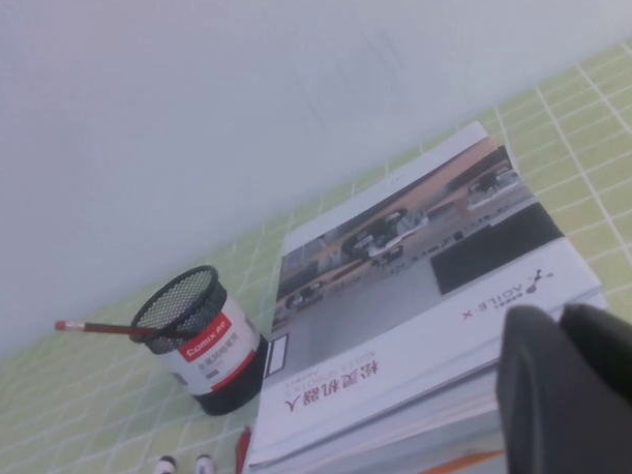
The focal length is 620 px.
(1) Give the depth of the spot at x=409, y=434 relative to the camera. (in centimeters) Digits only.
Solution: 32.5
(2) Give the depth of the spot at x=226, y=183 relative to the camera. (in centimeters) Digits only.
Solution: 84.3
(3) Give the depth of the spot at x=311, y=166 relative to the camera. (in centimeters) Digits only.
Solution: 81.2
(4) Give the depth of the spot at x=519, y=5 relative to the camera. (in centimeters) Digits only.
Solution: 68.0
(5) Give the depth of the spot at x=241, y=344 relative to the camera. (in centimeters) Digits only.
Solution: 52.6
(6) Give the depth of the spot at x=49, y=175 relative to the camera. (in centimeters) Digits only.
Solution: 86.7
